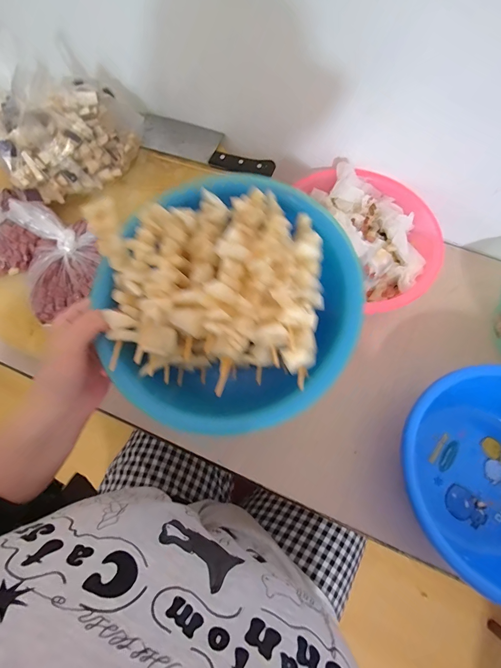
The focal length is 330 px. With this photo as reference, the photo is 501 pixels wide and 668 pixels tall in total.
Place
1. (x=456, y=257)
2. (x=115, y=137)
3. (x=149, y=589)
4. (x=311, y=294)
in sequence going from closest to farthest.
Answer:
(x=149, y=589) → (x=311, y=294) → (x=115, y=137) → (x=456, y=257)

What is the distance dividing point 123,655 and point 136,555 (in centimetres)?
6.1

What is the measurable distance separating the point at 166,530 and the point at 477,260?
569mm

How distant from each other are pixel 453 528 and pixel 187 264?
1.349ft

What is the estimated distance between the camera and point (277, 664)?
0.625ft

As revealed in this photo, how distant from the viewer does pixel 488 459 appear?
400 mm

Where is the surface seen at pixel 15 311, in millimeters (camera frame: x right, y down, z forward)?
(-285, -28, 396)

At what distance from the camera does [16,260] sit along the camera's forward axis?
412 mm

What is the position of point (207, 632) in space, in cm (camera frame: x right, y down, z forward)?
(-2.6, 17.9, 19.6)

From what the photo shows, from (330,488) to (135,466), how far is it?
0.330 m

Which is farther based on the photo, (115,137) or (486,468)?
(115,137)

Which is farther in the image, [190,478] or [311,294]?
[190,478]

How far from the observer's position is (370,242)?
419 millimetres

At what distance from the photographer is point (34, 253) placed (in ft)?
1.356

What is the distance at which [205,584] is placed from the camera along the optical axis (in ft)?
0.741

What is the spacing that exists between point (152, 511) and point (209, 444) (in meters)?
0.134

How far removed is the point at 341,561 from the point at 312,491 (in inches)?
9.12

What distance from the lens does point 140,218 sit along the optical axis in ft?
0.901

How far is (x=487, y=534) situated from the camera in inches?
14.58

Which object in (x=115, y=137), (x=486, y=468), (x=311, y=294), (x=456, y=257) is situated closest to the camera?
(x=311, y=294)

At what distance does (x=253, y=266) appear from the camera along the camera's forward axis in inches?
9.75

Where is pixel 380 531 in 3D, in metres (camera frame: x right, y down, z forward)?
(0.146, 0.222, 0.368)

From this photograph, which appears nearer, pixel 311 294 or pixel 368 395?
pixel 311 294
